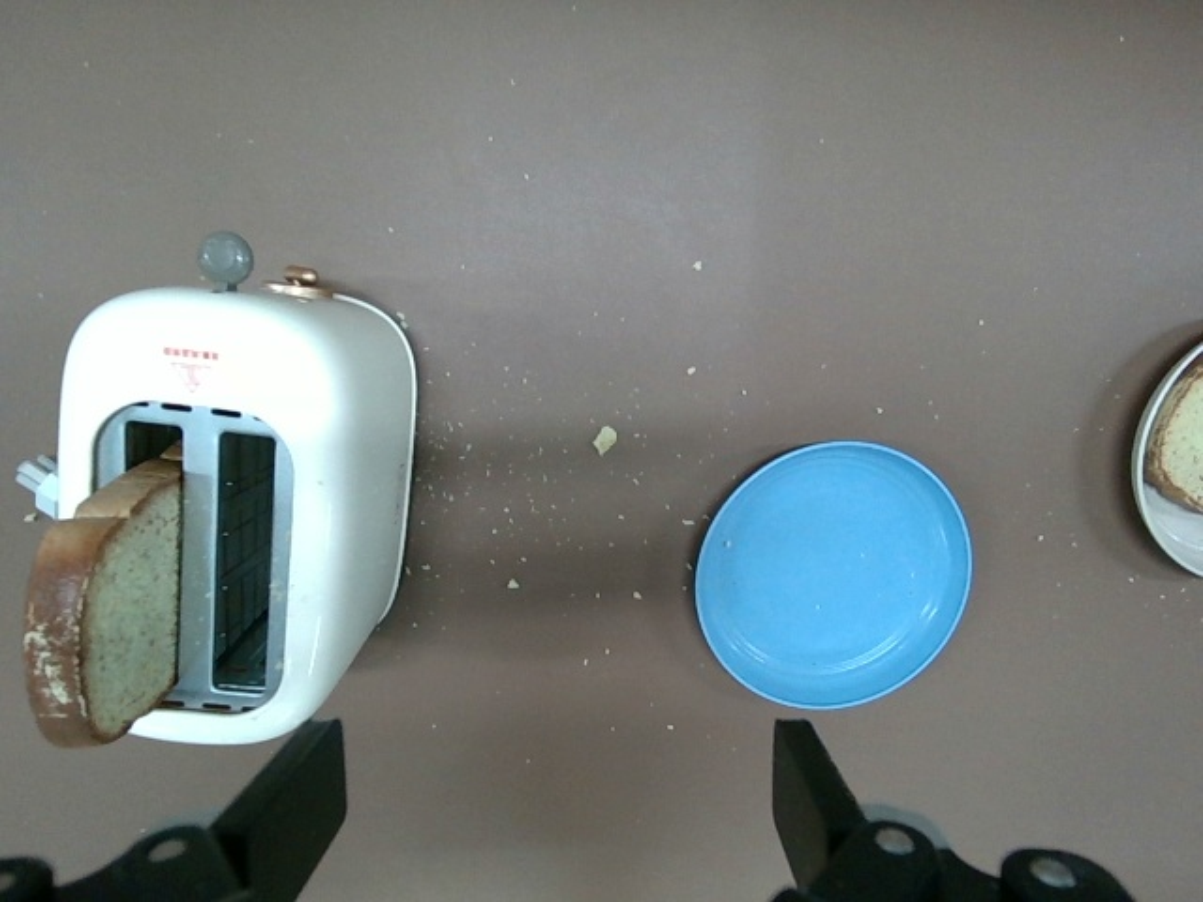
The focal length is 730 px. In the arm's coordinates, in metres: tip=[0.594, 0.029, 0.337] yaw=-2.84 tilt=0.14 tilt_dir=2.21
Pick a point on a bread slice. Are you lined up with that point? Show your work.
Bread slice: at (102, 609)
Spot straight below the gripper: (567, 439)
Error right in the image ≈ -0.180 m
Error up in the image ≈ -0.017 m
Image right, in the arm's axes = (cos(yaw), sin(yaw)) = (cos(-2.84), sin(-2.84)) = (-0.955, -0.297)
Image up, in the arm's axes = (-sin(yaw), cos(yaw)) = (0.297, -0.955)
Move = error right × image right + error up × image up = -0.180 × (-0.955, -0.297) + (-0.017) × (0.297, -0.955) = (0.167, 0.070) m
Goal = tip + move = (0.594, 0.029) + (0.167, 0.070) = (0.761, 0.099) m
Length of the move = √(0.167² + 0.070²) = 0.181 m
Lined up (within 0.02 m)? 0.181 ≥ 0.02, so no
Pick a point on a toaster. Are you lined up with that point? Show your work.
Toaster: at (282, 384)
Spot straight below the gripper: (567, 439)
Error right in the image ≈ -0.124 m
Error up in the image ≈ 0.062 m
Image right, in the arm's axes = (cos(yaw), sin(yaw)) = (cos(-2.84), sin(-2.84)) = (-0.955, -0.297)
Image up, in the arm's axes = (-sin(yaw), cos(yaw)) = (0.297, -0.955)
Move = error right × image right + error up × image up = -0.124 × (-0.955, -0.297) + 0.062 × (0.297, -0.955) = (0.137, -0.022) m
Goal = tip + move = (0.594, 0.029) + (0.137, -0.022) = (0.731, 0.007) m
Length of the move = √(0.137² + (-0.022)²) = 0.139 m
Lined up (within 0.02 m)? 0.139 ≥ 0.02, so no
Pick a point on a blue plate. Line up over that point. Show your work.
Blue plate: at (837, 559)
Spot straight below the gripper: (567, 439)
Error right in the image ≈ 0.193 m
Error up in the image ≈ -0.094 m
Image right, in the arm's axes = (cos(yaw), sin(yaw)) = (cos(-2.84), sin(-2.84)) = (-0.955, -0.297)
Image up, in the arm's axes = (-sin(yaw), cos(yaw)) = (0.297, -0.955)
Move = error right × image right + error up × image up = 0.193 × (-0.955, -0.297) + (-0.094) × (0.297, -0.955) = (-0.212, 0.032) m
Goal = tip + move = (0.594, 0.029) + (-0.212, 0.032) = (0.382, 0.061) m
Length of the move = √((-0.212)² + 0.032²) = 0.214 m
Lined up to begin with (within 0.02 m)? 0.214 ≥ 0.02, so no
